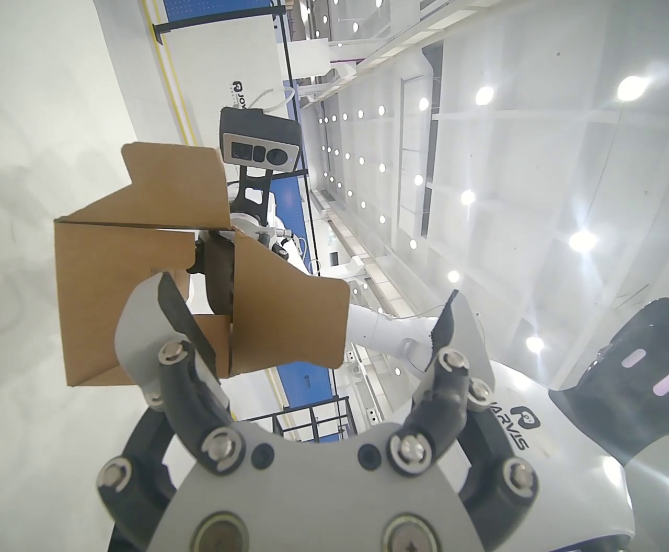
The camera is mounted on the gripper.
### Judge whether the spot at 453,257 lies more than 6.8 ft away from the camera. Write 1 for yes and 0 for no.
1

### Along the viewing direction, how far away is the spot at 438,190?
15.2 ft

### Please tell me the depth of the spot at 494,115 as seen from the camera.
11.2 ft

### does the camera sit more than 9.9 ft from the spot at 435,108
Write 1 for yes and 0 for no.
1

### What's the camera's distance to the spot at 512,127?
10.6 ft

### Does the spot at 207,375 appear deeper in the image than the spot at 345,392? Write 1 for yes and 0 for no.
0

